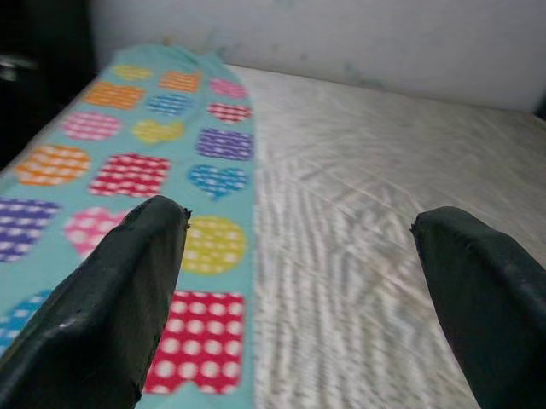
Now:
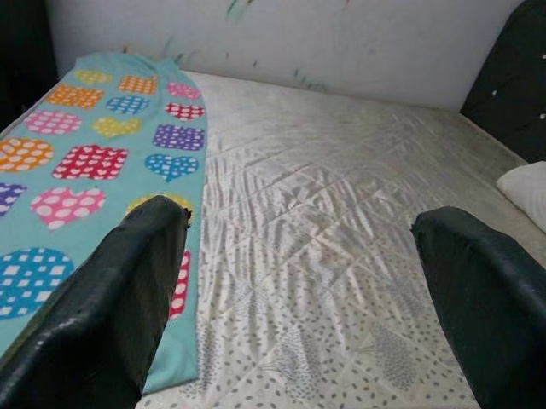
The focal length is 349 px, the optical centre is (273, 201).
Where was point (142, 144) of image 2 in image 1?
[185, 153]
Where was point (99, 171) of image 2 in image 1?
[138, 187]
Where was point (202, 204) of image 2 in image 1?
[254, 231]
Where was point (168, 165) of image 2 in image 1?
[214, 179]
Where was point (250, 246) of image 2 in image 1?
[312, 288]
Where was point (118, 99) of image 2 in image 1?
[158, 98]
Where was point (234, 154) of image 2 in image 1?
[286, 165]
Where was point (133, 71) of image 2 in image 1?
[174, 65]
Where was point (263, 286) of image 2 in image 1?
[332, 346]
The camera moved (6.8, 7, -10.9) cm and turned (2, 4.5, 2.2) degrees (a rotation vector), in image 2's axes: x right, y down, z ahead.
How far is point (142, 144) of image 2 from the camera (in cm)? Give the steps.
In image 1: (185, 153)
Lens distortion: small
Corrected for the turn = (185, 153) rotated by (-2, -4.5, -2.2) degrees = (154, 168)
Parallax in y = 168 - 144 = 24 px
Pixels from centre = 168 - 201 = -33 px
Depth = (focal length × move down - pixels from centre × move ahead) / parallax = (349 × 7 - (-33) × (-10.9)) / 24 = (2443 - 359.7) / 24 = 2083.3 / 24 = 86.8 cm
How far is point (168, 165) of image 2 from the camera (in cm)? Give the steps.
In image 1: (214, 179)
Lens distortion: small
Corrected for the turn = (214, 179) rotated by (-2, -4.5, -2.2) degrees = (185, 194)
Parallax in y = 194 - 165 = 29 px
Pixels from centre = 194 - 201 = -7 px
Depth = (focal length × move down - pixels from centre × move ahead) / parallax = (349 × 7 - (-7) × (-10.9)) / 29 = (2443 - 76.3) / 29 = 2366.7 / 29 = 81.6 cm
